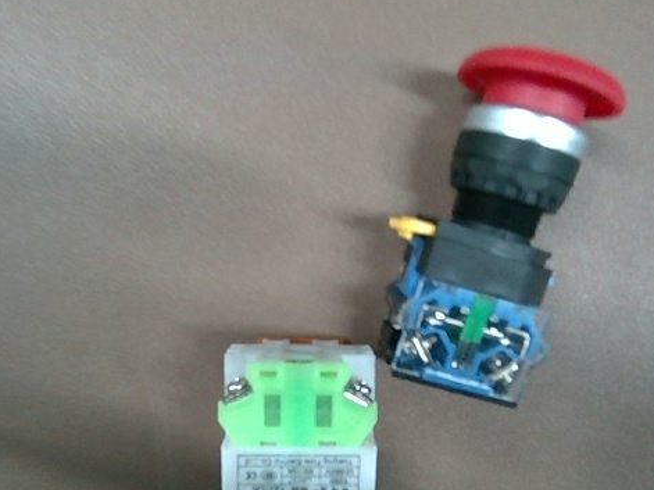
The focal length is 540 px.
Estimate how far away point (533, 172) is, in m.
0.119
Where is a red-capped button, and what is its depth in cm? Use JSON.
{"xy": [557, 85], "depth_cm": 11.4}
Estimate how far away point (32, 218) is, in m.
0.142
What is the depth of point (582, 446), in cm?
16.2
